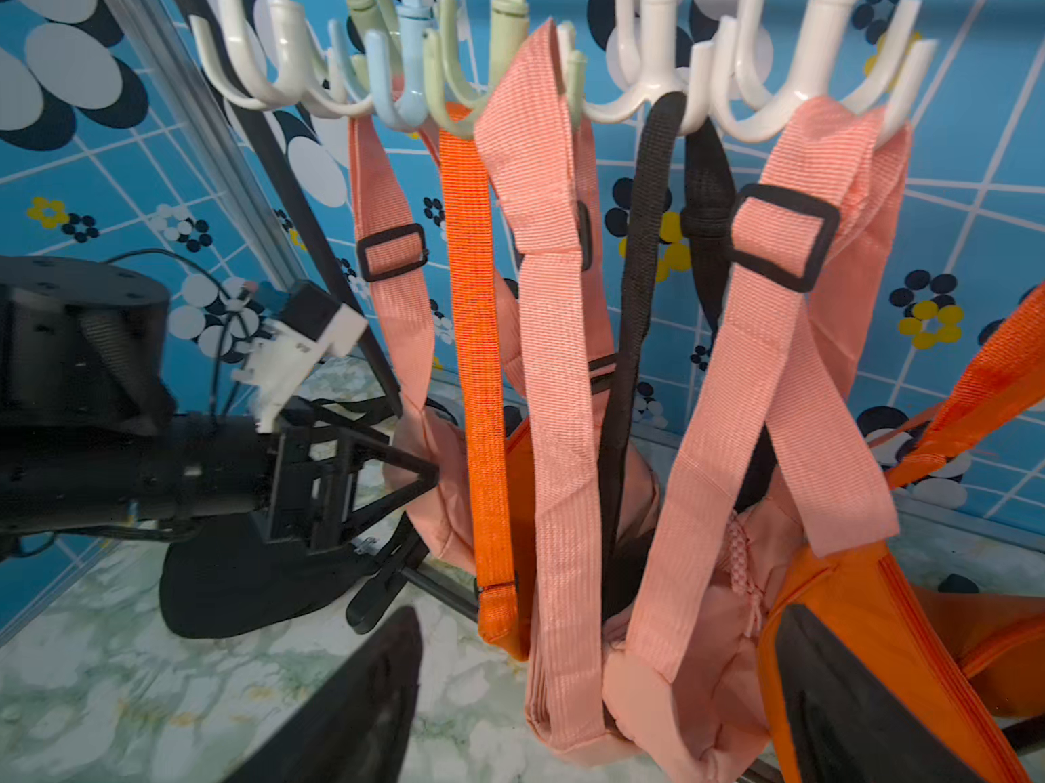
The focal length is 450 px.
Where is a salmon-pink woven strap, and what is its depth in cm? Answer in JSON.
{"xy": [520, 133], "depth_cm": 18.7}
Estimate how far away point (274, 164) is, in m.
0.325
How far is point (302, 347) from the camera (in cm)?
28.6
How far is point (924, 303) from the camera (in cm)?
44.5
